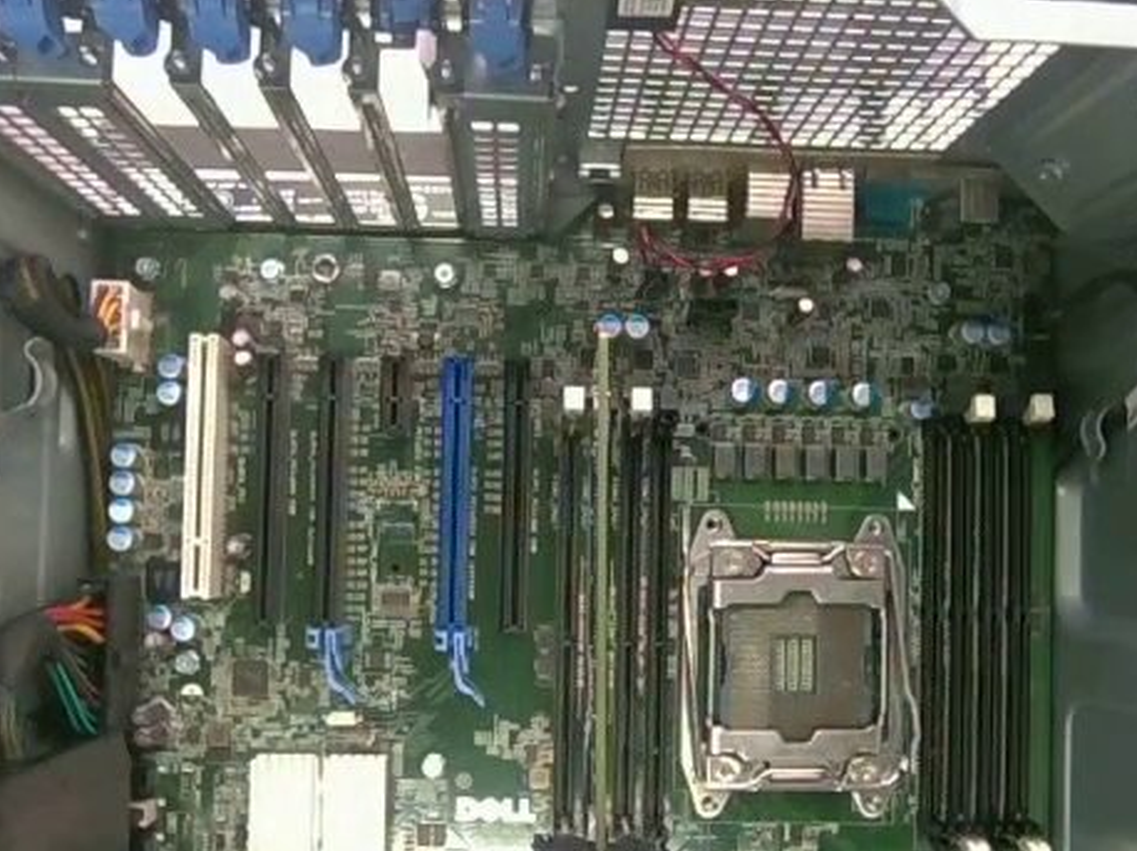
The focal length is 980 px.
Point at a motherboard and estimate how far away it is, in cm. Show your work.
Pixel: (517, 544)
Edge pixels: (147, 632), (1048, 609)
Size in pixels = √((1048 − 147)² + (632 − 609)²) = 901 px
Actual size ≈ 30.4 cm
Distance = focal length × actual size ÷ size in pixels = 980 × 30.4 ÷ 901 = 33.1 cm
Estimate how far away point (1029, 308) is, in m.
0.34
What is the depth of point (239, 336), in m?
0.32
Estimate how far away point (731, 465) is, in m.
0.33
